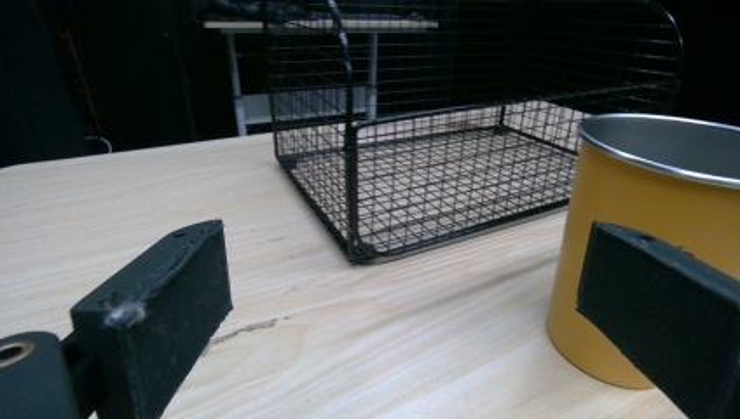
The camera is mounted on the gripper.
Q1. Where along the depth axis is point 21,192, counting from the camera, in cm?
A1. 35

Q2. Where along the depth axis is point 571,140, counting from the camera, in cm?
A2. 51

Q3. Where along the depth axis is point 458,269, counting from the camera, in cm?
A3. 26

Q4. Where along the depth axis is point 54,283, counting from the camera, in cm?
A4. 24

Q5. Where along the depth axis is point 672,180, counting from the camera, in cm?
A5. 13

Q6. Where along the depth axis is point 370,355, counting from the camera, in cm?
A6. 19

